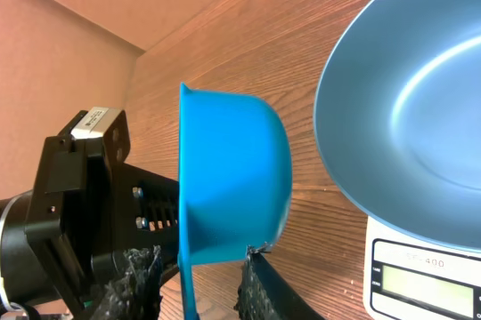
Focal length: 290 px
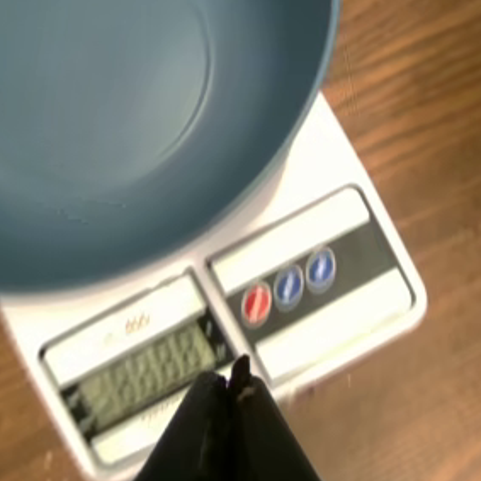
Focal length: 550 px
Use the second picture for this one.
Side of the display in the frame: left.
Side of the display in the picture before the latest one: right.
